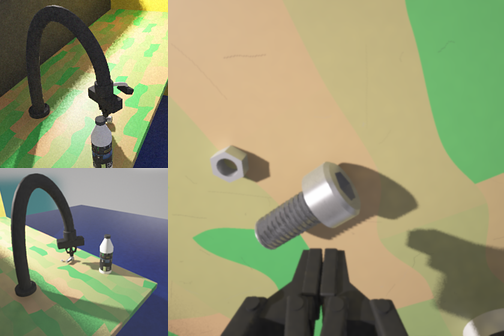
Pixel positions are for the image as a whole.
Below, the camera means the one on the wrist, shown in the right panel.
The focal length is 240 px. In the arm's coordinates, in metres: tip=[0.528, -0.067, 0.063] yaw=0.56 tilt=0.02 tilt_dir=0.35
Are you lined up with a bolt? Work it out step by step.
Bolt: at (318, 200)
Where the gripper would land: (328, 203)
Error right in the picture: about -0.003 m
Error up in the picture: about 0.024 m
Picture right, in the arm's axes = (cos(yaw), sin(yaw)) = (cos(0.56), sin(0.56)) = (0.847, 0.531)
Picture up, in the arm's axes = (-sin(yaw), cos(yaw)) = (-0.531, 0.847)
Move = error right * picture right + error up * picture up = -0.003 * (0.847, 0.531) + 0.024 * (-0.531, 0.847) = (-0.015, 0.019) m
Goal = tip + move = (0.528, -0.067) + (-0.015, 0.019) = (0.513, -0.048) m
Length of the move = sqrt((-0.015)^2 + 0.019^2) = 0.024 m
Lined up (within 0.02 m)? 0.024 >= 0.02, so no
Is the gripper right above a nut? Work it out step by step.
Nut: at (227, 170)
Where the gripper would land: (328, 203)
Error right in the picture: about -0.055 m
Error up in the picture: about 0.026 m
Picture right, in the arm's axes = (cos(yaw), sin(yaw)) = (cos(0.56), sin(0.56)) = (0.847, 0.531)
Picture up, in the arm's axes = (-sin(yaw), cos(yaw)) = (-0.531, 0.847)
Move = error right * picture right + error up * picture up = -0.055 * (0.847, 0.531) + 0.026 * (-0.531, 0.847) = (-0.060, -0.007) m
Goal = tip + move = (0.528, -0.067) + (-0.060, -0.007) = (0.468, -0.074) m
Length of the move = sqrt((-0.060)^2 + (-0.007)^2) = 0.060 m
Lined up (within 0.02 m)? 0.060 >= 0.02, so no
